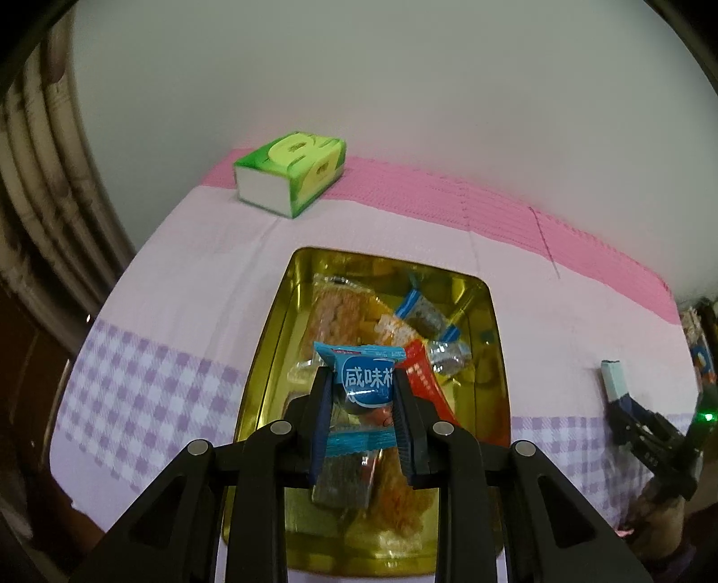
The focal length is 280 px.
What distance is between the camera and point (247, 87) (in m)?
0.330

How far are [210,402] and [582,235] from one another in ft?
2.208

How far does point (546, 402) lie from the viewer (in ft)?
0.720

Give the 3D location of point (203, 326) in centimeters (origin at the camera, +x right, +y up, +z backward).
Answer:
(-14.3, -2.1, -22.2)

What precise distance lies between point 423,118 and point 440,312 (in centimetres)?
32.3

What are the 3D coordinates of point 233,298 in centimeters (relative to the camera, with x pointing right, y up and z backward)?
(-12.1, 0.6, -24.4)

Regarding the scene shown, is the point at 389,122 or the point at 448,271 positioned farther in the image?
the point at 389,122

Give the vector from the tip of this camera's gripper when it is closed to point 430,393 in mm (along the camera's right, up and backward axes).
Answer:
(49, -28, -52)

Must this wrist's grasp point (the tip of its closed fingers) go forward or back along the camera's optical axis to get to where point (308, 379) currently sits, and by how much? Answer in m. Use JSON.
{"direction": "forward", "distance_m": 0.067}

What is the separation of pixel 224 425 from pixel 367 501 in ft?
0.388

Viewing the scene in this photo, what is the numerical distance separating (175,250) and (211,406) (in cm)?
19.5

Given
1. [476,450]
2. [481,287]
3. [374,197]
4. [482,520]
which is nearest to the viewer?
[482,520]

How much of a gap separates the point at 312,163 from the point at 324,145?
0.171 feet

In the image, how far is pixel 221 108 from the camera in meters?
0.359

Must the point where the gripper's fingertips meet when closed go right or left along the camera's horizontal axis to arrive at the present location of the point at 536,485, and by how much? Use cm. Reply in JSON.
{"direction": "right", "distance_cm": 4.8}

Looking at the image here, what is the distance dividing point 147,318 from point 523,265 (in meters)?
0.457

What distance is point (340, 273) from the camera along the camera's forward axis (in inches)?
9.81

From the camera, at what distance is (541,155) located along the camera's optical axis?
1.154 feet

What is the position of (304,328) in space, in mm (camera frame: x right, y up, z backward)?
(-48, -21, -232)

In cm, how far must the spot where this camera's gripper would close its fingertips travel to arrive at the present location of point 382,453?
7.3

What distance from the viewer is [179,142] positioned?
413mm

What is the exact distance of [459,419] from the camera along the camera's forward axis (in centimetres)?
20.5

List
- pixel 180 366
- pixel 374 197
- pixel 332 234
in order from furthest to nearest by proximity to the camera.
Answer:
pixel 374 197, pixel 332 234, pixel 180 366

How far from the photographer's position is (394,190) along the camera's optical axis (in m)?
0.383

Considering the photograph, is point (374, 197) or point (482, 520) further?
point (374, 197)

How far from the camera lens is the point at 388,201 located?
0.365 meters

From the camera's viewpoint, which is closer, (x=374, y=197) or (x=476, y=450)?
(x=476, y=450)
